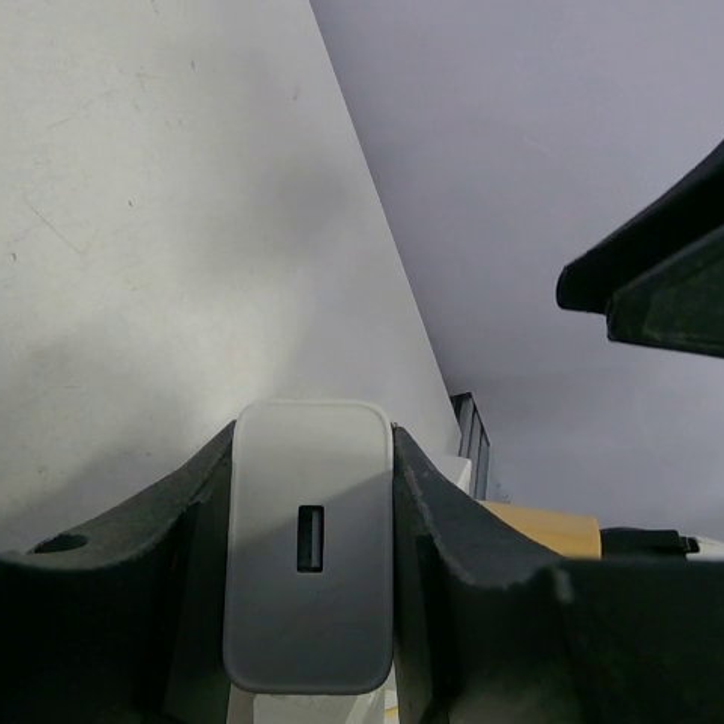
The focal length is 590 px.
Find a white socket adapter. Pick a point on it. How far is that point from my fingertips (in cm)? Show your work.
Where the fingertips would meet: at (319, 436), depth ~ 14.9 cm
White socket adapter: at (309, 531), depth ~ 11.2 cm
Forward = object depth - fingertip depth = 11.2 - 14.9 = -3.7 cm
Right of the fingertips ~ 0.0 cm
Down from the fingertips ~ 1.4 cm
Distance = sqrt(forward**2 + right**2 + down**2) = sqrt((-3.7)**2 + 0.0**2 + 1.4**2) = 4.0 cm
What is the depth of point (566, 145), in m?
0.54
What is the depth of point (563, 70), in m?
0.52
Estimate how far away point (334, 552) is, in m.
0.11
